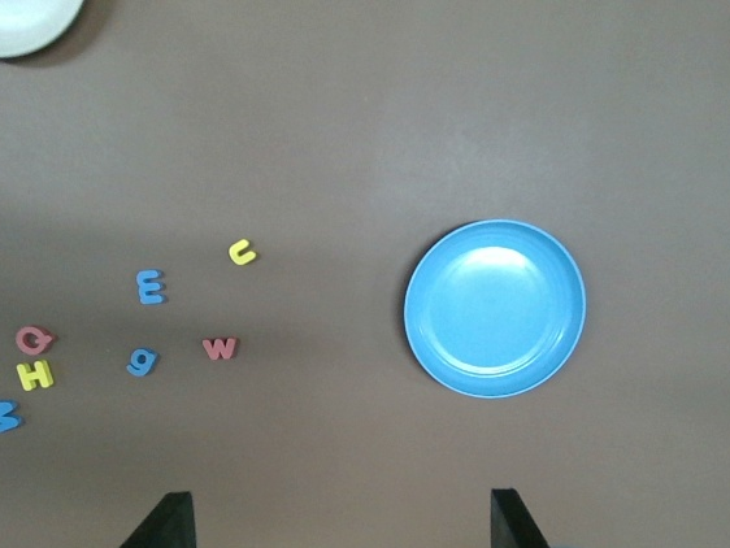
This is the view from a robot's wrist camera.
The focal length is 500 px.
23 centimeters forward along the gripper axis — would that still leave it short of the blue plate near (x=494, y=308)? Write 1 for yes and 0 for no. 1
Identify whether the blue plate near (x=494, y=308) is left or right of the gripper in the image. Right!
